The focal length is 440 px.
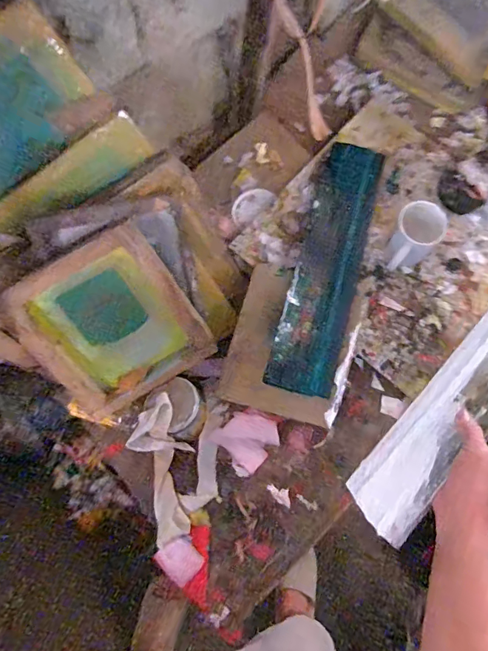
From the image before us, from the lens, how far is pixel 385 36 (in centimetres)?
91.6

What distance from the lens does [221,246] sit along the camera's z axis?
869mm

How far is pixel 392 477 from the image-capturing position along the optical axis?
0.552 metres

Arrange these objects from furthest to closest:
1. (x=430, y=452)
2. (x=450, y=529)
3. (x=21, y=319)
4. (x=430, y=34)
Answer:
1. (x=430, y=34)
2. (x=21, y=319)
3. (x=430, y=452)
4. (x=450, y=529)

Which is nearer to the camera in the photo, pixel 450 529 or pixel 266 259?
pixel 450 529

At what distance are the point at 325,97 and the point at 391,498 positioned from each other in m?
0.850

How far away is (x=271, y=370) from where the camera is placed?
70.6 centimetres

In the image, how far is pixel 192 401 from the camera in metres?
0.777

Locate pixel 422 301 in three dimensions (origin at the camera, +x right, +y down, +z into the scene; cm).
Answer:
(33.4, -4.4, 80.2)

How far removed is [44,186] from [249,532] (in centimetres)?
64.7

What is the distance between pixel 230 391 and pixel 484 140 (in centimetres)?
74.8

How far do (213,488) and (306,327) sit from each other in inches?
12.64

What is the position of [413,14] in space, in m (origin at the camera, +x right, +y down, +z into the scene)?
(0.349, -0.639, 0.899)

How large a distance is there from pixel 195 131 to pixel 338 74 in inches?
14.50

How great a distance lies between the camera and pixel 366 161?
887 mm

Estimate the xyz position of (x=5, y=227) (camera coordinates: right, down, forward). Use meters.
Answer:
(-0.384, -0.157, 0.754)

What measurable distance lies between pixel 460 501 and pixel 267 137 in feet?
2.593

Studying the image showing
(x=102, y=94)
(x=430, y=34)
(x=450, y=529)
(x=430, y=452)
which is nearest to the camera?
(x=450, y=529)

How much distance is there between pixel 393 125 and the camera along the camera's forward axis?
91.2 centimetres

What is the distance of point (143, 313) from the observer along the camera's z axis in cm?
77.7

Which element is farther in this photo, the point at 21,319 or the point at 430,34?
the point at 430,34

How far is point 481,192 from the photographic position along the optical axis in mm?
849
